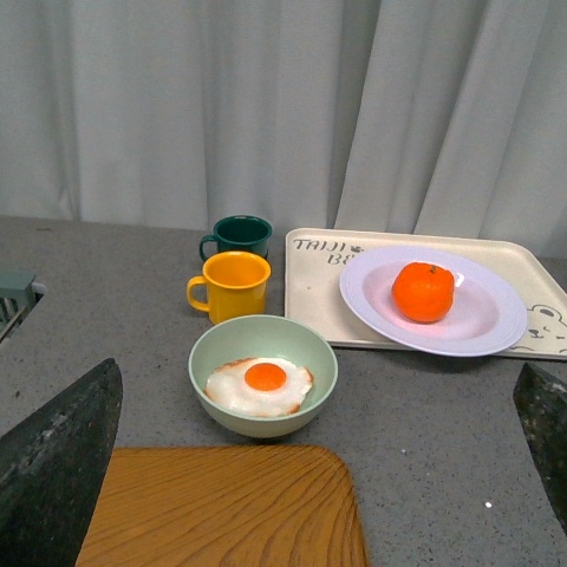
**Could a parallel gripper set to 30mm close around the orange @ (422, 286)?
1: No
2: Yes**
1

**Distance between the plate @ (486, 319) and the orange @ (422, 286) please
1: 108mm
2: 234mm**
1

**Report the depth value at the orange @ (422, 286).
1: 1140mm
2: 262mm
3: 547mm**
3

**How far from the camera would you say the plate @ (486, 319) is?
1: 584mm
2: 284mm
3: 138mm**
1

